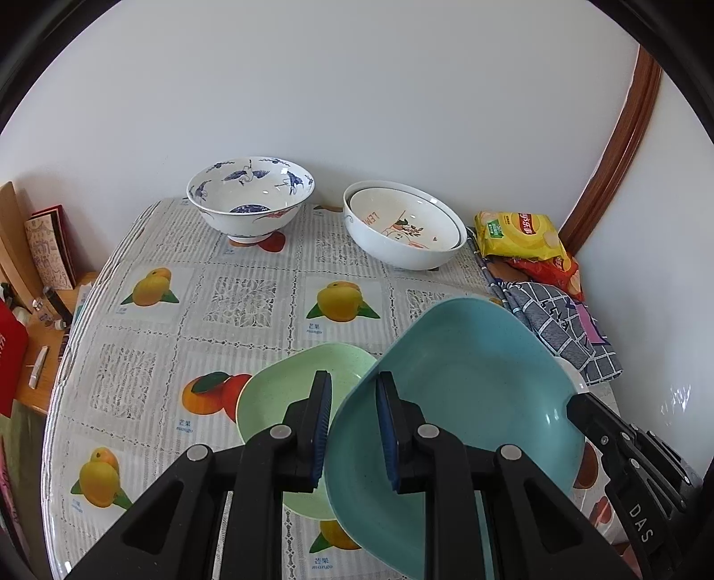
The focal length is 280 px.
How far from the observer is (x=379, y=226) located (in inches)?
17.36

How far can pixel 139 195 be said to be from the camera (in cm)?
38.6

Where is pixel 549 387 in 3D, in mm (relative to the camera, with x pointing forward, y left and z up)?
(136, -124, -48)

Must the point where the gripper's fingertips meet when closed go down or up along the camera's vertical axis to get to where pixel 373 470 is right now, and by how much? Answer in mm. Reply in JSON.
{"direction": "down", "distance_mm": 40}

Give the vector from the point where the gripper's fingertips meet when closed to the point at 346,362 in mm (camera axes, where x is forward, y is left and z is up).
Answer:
(128, 5, -14)

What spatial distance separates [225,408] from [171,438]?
64 millimetres

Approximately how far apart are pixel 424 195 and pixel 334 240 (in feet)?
0.619

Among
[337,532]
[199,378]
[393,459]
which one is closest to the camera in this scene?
[393,459]

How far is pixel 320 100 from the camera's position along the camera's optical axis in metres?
0.339

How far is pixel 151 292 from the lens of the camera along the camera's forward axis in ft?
0.913

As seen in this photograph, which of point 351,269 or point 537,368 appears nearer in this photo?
point 537,368

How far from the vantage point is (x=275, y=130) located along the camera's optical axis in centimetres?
36.7

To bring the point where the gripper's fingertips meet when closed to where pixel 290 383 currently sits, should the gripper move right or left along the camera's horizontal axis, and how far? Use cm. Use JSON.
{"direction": "left", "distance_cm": 5.6}

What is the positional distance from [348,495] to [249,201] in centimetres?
42.6

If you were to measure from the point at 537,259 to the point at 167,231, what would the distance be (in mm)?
643

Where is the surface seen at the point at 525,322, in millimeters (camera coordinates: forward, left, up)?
(353, -260, -18)

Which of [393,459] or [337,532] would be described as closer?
[393,459]

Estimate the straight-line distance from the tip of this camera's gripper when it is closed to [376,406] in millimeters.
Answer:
22

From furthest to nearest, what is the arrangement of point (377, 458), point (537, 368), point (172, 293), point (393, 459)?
point (172, 293) → point (537, 368) → point (377, 458) → point (393, 459)

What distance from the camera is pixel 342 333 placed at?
310 millimetres

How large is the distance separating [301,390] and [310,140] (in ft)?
1.273

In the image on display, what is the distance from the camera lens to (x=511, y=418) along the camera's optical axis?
137 millimetres

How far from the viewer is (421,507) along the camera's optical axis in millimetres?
109

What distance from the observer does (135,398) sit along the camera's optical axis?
0.201m

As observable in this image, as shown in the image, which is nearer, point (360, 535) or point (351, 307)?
point (360, 535)

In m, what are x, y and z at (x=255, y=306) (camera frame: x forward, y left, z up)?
(0.304, 0.111, 0.005)

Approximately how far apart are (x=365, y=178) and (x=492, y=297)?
0.304m
